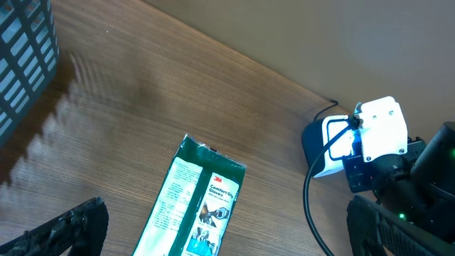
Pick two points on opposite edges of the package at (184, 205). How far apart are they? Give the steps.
Real size ≈ 12.8 cm
Edges: (158, 194), (227, 223)
Apparent size = sqrt((227 - 158)^2 + (223 - 194)^2) = 75 px
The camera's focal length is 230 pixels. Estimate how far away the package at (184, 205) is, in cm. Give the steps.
Distance from the camera = focal length * real size / apparent size = 230 * 12.8 / 75 = 39.3 cm
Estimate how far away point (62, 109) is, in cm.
36.9
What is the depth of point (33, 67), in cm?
29.1
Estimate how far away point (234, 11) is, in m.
0.468
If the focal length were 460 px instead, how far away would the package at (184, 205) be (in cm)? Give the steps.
Distance from the camera = focal length * real size / apparent size = 460 * 12.8 / 75 = 78.5 cm
